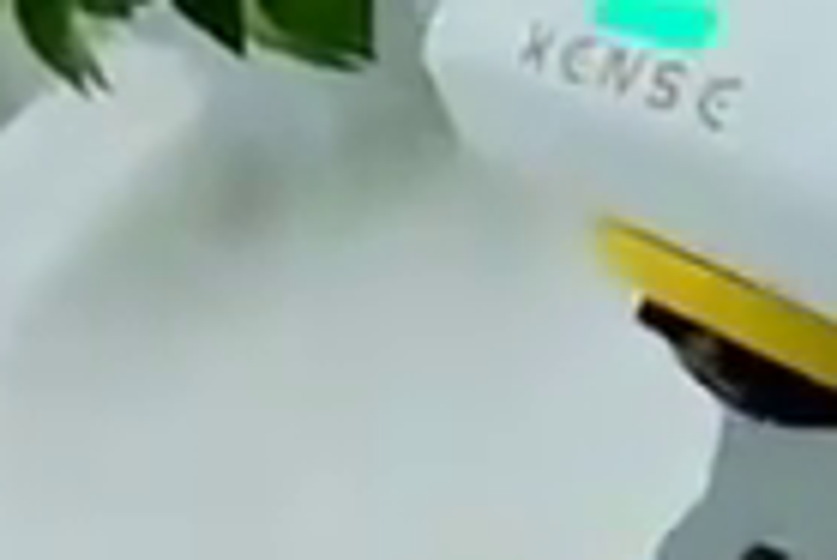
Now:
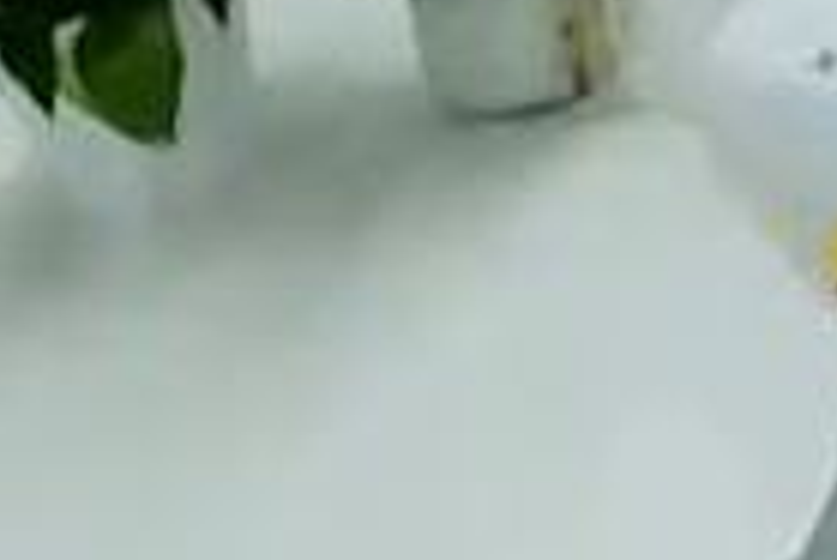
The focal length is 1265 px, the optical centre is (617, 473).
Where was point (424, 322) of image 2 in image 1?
hidden
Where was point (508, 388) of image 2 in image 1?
hidden
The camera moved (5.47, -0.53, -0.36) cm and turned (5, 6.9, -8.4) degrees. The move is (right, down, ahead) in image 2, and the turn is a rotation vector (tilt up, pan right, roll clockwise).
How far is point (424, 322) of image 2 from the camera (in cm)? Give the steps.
Same point in image 1: hidden, so can't triangulate
Depth ≈ 51.8 cm
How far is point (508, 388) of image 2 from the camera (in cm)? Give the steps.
Same point in image 1: hidden, so can't triangulate
Depth ≈ 46.7 cm
